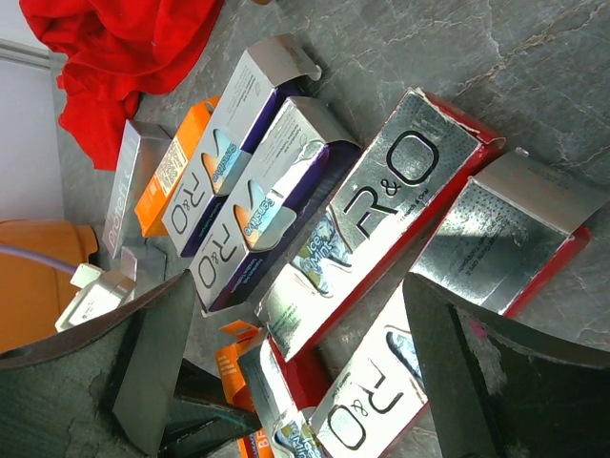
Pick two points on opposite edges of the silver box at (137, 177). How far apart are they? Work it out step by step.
True size ≈ 14.9 cm
Edge pixels: (123, 243), (149, 124)
Size in the image = √((149 − 123)² + (243 − 124)²) = 122 px
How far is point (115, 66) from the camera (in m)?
0.395
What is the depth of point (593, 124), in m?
0.169
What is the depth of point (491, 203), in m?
0.165
